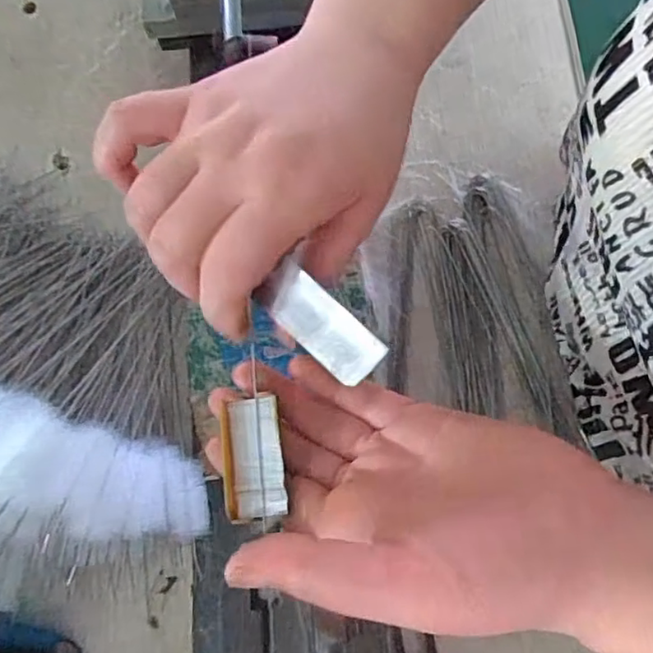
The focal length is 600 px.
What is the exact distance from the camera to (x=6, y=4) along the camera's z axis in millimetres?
489

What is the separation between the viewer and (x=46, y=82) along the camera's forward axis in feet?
1.524

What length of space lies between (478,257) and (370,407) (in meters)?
0.202

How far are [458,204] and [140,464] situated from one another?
0.270m

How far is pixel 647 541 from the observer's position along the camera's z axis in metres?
0.185

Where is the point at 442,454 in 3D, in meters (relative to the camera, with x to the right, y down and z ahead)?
(0.044, 0.048, 0.226)

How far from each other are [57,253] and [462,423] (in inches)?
11.64

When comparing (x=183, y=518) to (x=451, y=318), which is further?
(x=451, y=318)

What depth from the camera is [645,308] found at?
21.1 centimetres

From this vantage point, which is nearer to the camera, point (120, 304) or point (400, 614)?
point (400, 614)

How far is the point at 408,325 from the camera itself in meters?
0.397

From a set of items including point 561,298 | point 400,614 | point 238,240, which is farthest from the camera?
point 561,298

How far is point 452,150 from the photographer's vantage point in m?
0.436

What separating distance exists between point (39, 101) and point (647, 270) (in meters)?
0.446

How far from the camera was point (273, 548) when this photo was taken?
7.21 inches

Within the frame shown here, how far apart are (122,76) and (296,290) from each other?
13.23 inches

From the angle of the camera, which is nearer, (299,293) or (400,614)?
(400,614)

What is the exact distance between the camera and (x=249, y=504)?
23.3 centimetres

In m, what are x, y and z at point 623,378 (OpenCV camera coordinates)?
(0.128, 0.022, 0.257)

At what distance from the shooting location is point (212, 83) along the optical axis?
8.91 inches

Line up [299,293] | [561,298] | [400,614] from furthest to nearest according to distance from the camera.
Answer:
[561,298] → [299,293] → [400,614]

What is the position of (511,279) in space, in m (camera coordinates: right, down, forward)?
(0.125, -0.032, 0.405)

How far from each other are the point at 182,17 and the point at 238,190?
0.236 metres
